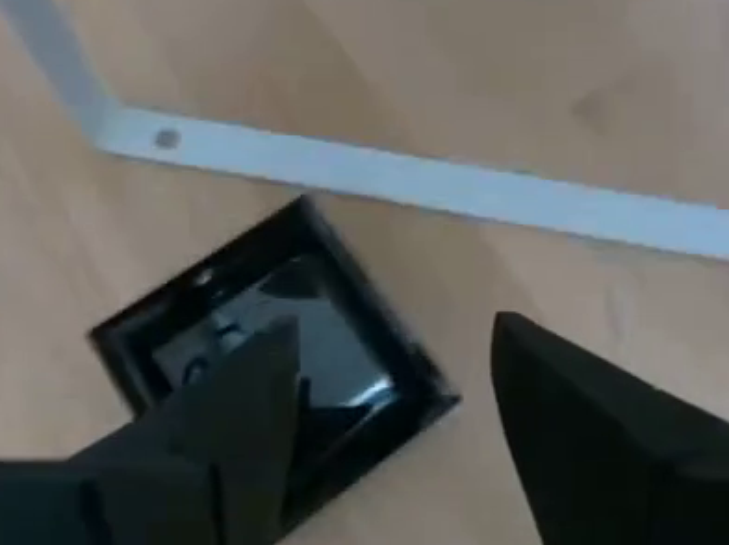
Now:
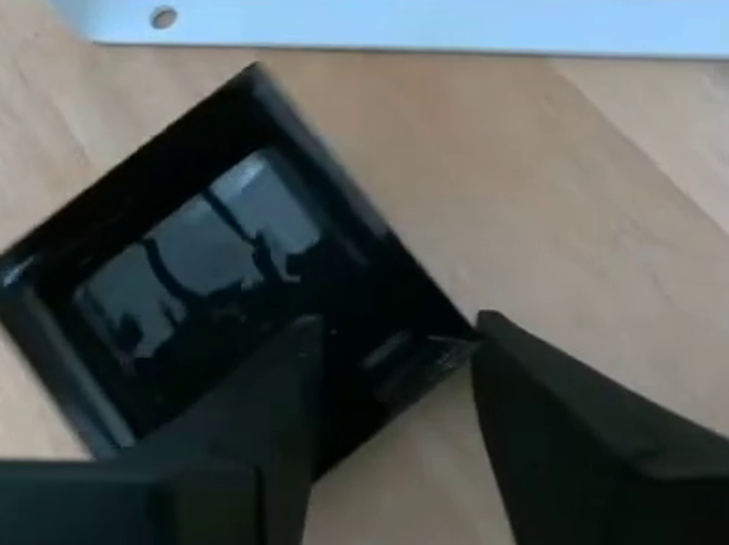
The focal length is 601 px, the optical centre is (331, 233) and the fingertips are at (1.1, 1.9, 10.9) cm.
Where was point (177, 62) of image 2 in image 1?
[177, 178]
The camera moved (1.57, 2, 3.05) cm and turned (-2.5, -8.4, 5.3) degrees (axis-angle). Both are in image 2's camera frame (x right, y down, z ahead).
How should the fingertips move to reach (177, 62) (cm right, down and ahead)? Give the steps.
Same point in image 1: (177, 178)
Lens distortion: small
Corrected for the turn = (177, 178) rotated by (2.5, 8.4, -5.3) degrees = (262, 163)
Parallax in y = 163 - 62 = 101 px
Pixels from centre = 163 - 233 = -70 px
Depth = (focal length * move down - pixels from centre * move ahead) / parallax = (601 * 2 - (-70) * 3.05) / 101 = (1202 - (-213.5)) / 101 = 1415.5 / 101 = 14.0 cm
Right of the camera = (x - centre x) * depth / focal length = (177 - 331) * 14.0 / 601 = -3.6 cm
Down from the camera = (y - centre y) * depth / focal length = (62 - 233) * 14.0 / 601 = -4.0 cm
Offset = (right, down, depth) - fingertips = (-3.6, -4.0, 14.0) - (1.1, 1.9, 10.9) = (-4.7, -5.9, 3.1) cm
If I closed now, would that point be between the fingertips? no
